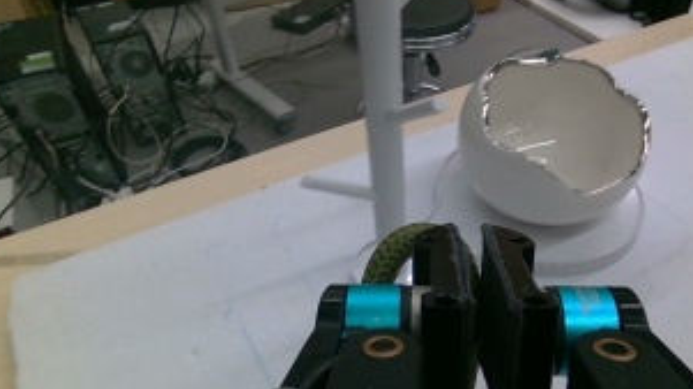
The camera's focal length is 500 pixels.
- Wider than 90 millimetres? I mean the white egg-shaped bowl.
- yes
